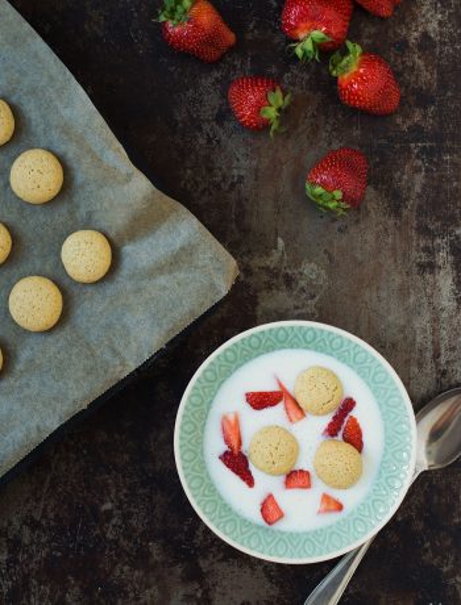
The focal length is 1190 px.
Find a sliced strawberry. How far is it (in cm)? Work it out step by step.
Position in the image: (291, 404)
Endpoints: (278, 379), (298, 421)
Size in the image = √((298 − 278)² + (421 − 379)²) = 47 px
Actual size ≈ 3.1 cm
Depth = focal length × actual size / size in the image = 1190 × 3.1 / 47 = 78.5 cm
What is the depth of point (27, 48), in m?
0.763
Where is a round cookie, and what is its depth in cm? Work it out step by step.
Position in the image: (36, 176)
Endpoints: (32, 203), (40, 149)
Size in the image = √((40 − 32)² + (203 − 149)²) = 55 px
Actual size ≈ 3.5 cm
Depth = focal length × actual size / size in the image = 1190 × 3.5 / 55 = 75.7 cm
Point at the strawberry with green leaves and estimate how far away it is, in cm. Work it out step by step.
Position in the image: (365, 80)
Endpoints: (335, 53), (394, 111)
Size in the image = √((394 − 335)² + (111 − 53)²) = 83 px
Actual size ≈ 5.5 cm
Depth = focal length × actual size / size in the image = 1190 × 5.5 / 83 = 78.9 cm
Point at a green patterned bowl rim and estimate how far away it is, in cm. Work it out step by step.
Position in the image: (385, 476)
Endpoints: (187, 387), (403, 495)
Size in the image = √((403 − 187)² + (495 − 387)²) = 241 px
Actual size ≈ 15.7 cm
Depth = focal length × actual size / size in the image = 1190 × 15.7 / 241 = 77.5 cm
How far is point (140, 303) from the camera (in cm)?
76.7
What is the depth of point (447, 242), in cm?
82.1
